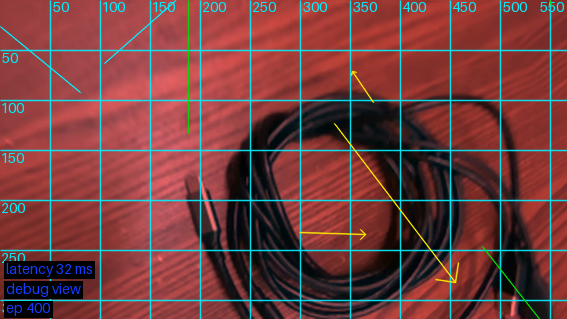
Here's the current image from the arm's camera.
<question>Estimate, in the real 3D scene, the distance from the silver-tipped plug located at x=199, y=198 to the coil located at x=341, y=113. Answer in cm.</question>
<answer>8.4 centimetres.</answer>
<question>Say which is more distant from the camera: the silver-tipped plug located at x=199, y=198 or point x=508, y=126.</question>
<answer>Point x=508, y=126.</answer>
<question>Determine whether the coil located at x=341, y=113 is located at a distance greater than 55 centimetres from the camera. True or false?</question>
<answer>False.</answer>
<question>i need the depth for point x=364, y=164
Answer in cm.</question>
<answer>28.2 centimetres.</answer>
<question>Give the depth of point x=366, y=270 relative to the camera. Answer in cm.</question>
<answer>27.8 centimetres.</answer>
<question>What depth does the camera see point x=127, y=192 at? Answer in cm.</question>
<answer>23.7 centimetres.</answer>
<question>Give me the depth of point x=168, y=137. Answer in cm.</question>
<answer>24.6 centimetres.</answer>
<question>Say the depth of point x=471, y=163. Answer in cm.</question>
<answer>30.5 centimetres.</answer>
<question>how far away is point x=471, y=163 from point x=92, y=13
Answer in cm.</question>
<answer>22.4 centimetres.</answer>
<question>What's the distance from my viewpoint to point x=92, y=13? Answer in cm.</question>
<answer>23.8 centimetres.</answer>
